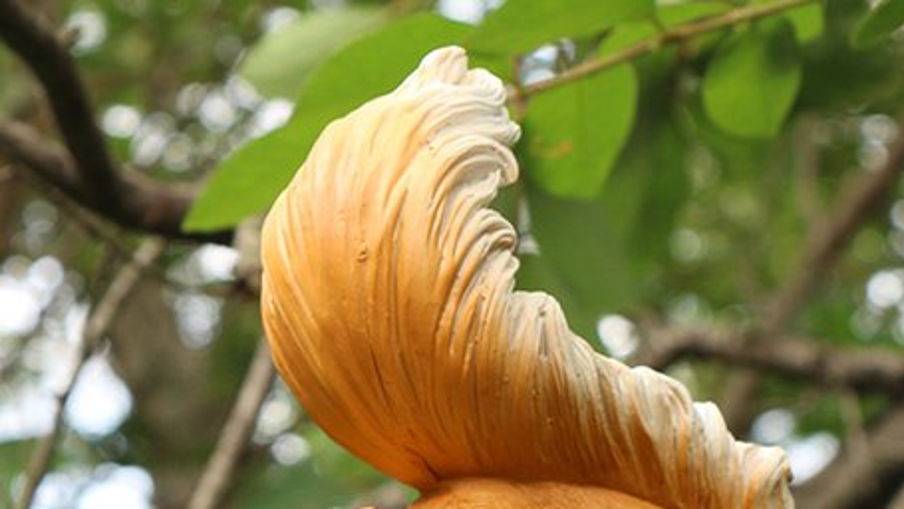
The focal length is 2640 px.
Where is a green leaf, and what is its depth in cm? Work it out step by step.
Location: (312, 116)
Opposite edges: (187, 229), (440, 16)
Size in the image = √((440 − 187)² + (229 − 16)²) = 331 px
Actual size ≈ 8.7 cm
Distance from the camera = focal length × actual size ÷ size in the image = 2640 × 8.7 ÷ 331 = 69.4 cm
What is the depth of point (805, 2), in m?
0.724
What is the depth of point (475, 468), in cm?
61.4
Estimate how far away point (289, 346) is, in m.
0.610
